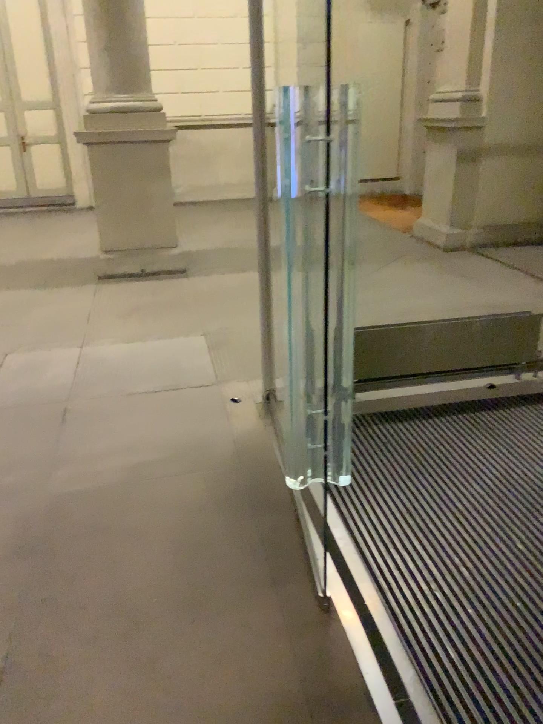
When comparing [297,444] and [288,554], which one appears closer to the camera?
[297,444]

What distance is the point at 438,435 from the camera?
9.64 feet

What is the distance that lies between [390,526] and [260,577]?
0.56m

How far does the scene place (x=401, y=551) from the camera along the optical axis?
2172mm

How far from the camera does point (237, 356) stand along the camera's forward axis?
3945 mm

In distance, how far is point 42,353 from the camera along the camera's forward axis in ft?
13.4

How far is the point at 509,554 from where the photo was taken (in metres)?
2.13

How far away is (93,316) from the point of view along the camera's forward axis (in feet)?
15.5

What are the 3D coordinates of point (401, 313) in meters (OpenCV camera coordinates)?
(1.01, -0.31, 4.62)

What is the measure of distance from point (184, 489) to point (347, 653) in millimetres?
1039

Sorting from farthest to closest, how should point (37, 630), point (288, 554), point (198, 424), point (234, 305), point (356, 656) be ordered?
point (234, 305) → point (198, 424) → point (288, 554) → point (37, 630) → point (356, 656)

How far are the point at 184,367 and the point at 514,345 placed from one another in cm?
198

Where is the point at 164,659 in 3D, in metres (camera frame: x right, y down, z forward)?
(-0.31, 0.90, 1.76)

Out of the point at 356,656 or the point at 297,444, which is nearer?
the point at 356,656

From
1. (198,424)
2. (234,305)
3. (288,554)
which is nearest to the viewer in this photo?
(288,554)

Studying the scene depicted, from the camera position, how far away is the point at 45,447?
293cm

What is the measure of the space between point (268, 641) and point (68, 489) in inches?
47.0

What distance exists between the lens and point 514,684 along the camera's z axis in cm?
166

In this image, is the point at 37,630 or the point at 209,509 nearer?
the point at 37,630

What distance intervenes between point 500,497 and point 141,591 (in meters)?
1.45

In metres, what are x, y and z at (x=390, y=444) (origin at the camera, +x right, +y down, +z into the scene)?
(0.58, 0.43, 2.87)

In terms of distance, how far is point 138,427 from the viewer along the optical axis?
10.1 ft

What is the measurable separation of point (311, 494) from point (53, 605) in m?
1.03
